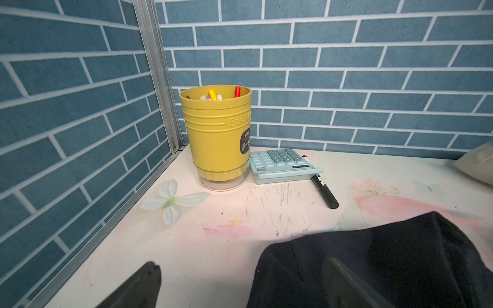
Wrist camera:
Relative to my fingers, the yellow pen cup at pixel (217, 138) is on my left.
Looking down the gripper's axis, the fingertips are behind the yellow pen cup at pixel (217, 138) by 191 millimetres.
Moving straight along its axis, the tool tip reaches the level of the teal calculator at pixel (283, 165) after 240 millimetres.
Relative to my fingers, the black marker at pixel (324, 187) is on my right.
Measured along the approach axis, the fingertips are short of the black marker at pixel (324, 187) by 192 millimetres.
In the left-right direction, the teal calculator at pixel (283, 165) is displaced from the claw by 84 millimetres right.
